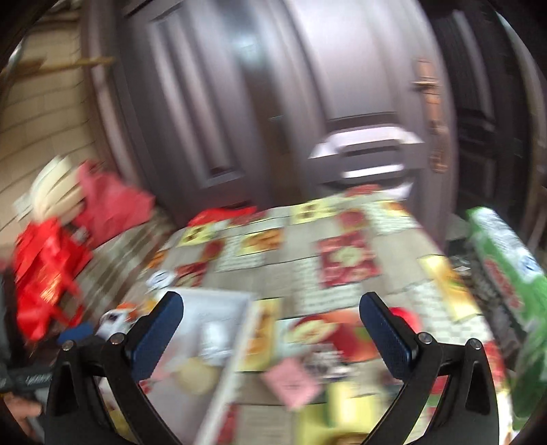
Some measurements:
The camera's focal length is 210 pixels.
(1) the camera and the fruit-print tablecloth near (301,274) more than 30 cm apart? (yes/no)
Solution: Yes.
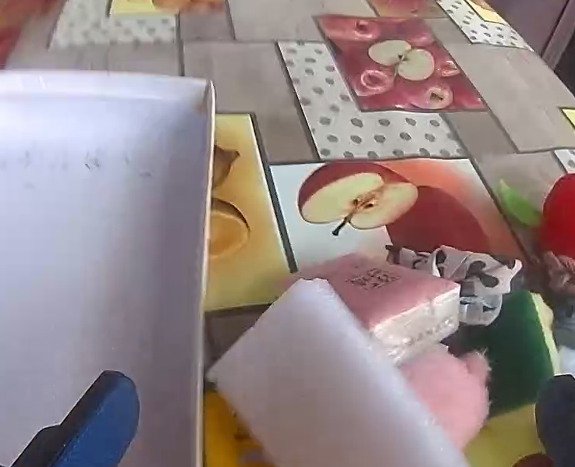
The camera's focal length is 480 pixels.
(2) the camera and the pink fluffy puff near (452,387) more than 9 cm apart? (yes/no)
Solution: Yes.
